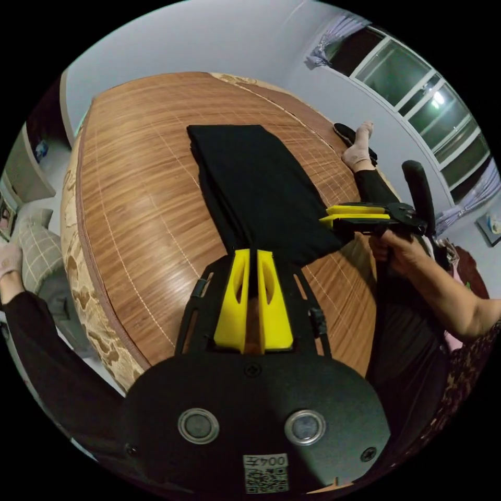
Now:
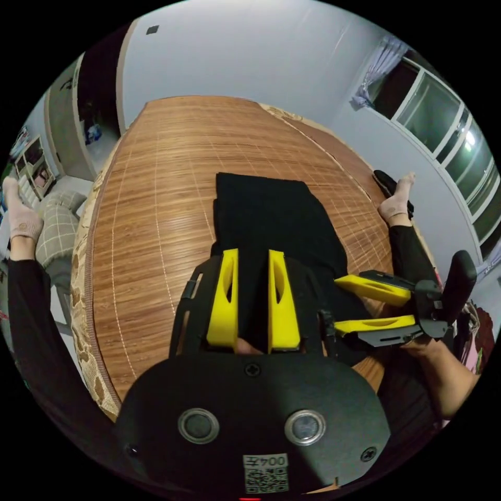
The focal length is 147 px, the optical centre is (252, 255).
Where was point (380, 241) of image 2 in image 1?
[348, 185]
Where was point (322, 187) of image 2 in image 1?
[289, 143]
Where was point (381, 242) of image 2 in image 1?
[349, 186]
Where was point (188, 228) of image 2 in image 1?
[181, 193]
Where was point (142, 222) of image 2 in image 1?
[134, 199]
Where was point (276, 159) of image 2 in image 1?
[242, 122]
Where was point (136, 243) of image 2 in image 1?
[134, 219]
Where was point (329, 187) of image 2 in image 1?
[295, 142]
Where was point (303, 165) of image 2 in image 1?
[267, 125]
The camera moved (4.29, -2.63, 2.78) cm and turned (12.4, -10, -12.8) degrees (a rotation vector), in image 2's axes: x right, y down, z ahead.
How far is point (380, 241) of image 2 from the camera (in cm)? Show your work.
In image 1: (348, 185)
Lens distortion: too large to triangulate
Estimated depth: about 37.2 cm
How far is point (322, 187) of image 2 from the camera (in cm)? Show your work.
In image 1: (289, 143)
Lens distortion: too large to triangulate
Estimated depth: about 38.7 cm
